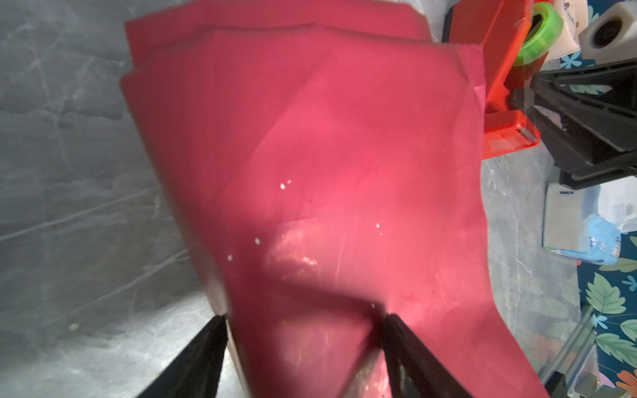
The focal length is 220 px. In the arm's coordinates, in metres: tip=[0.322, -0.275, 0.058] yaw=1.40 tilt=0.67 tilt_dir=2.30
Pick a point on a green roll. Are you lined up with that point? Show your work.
Green roll: pixel (547, 25)
Spot straight below the gripper: (305, 329)
Error right in the image ≈ 0.231 m
Error up in the image ≈ 0.196 m
Image right, in the arm's axes = (cos(yaw), sin(yaw)) = (cos(1.40), sin(1.40)) = (0.170, 0.985)
Image up, in the arm's axes = (-sin(yaw), cos(yaw)) = (-0.985, 0.170)
Move = error right × image right + error up × image up = 0.231 × (0.170, 0.985) + 0.196 × (-0.985, 0.170) = (-0.154, 0.261) m
Target = tip + move = (0.322, -0.275) + (-0.154, 0.261) = (0.168, -0.014) m
Distance to move = √((-0.154)² + 0.261²) = 0.303 m
Lined up (within 0.02 m)? 0.303 ≥ 0.02, so no
